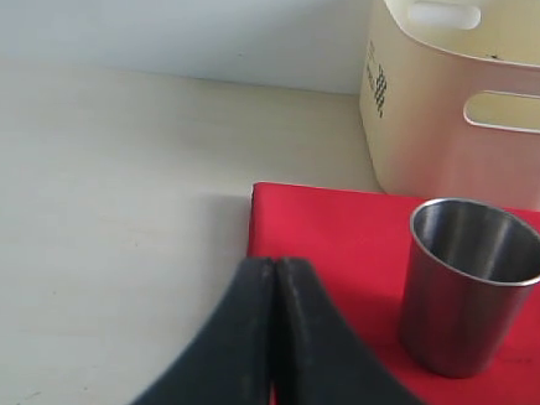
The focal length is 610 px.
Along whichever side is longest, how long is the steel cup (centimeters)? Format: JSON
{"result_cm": 9.8}

